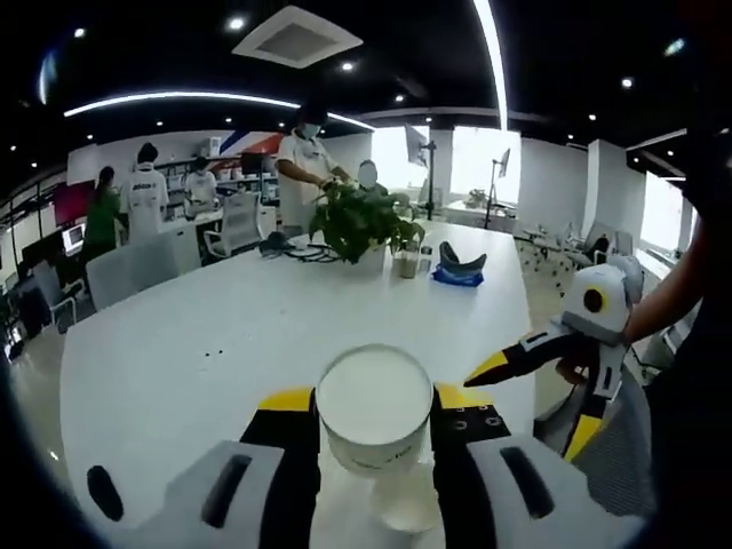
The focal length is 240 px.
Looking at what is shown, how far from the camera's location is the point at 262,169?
3.624 metres

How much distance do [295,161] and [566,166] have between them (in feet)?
18.664

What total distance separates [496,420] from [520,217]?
5792mm

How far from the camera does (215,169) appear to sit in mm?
4166

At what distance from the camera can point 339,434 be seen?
0.252 feet

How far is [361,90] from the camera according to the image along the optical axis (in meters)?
3.804

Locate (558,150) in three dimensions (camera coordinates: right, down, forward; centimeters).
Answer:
(428.0, -282.1, 372.5)

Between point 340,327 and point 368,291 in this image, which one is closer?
point 340,327

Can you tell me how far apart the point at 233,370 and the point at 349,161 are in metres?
6.566

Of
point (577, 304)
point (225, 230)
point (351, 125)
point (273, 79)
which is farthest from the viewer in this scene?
point (351, 125)

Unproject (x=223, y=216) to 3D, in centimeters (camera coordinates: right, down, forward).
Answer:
(-136.7, -53.1, 190.1)

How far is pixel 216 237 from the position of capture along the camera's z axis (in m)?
2.047

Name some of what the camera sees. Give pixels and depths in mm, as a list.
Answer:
- potted plant (360, 223): 712 mm
- white paper cup (374, 410): 84 mm
- wide white tabletop (206, 332): 482 mm

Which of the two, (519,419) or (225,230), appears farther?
(225,230)

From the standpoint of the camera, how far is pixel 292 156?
1.383 m

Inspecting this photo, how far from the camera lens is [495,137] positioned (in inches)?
175.24

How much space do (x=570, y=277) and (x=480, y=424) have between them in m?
4.194

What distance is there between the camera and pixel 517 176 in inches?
175.01
